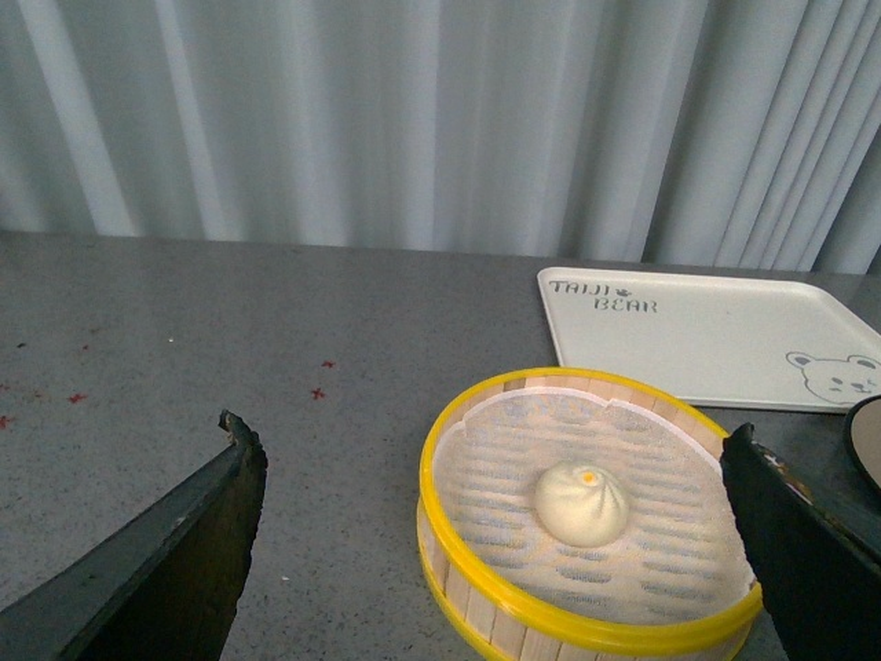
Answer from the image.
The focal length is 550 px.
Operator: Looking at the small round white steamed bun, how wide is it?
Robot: ~5.8 centimeters.
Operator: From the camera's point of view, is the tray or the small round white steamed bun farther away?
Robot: The tray.
